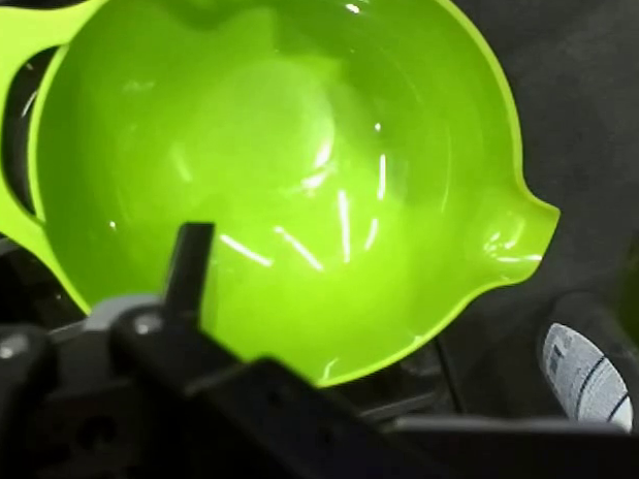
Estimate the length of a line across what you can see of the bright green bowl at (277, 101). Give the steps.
Real size ≈ 19.4 cm
Edge pixels: (17, 242), (507, 88)
Size in pixels = √((507 - 17)² + (242 - 88)²) = 514 px
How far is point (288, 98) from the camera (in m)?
0.357
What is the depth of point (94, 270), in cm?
31.6
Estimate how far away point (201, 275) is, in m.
0.132
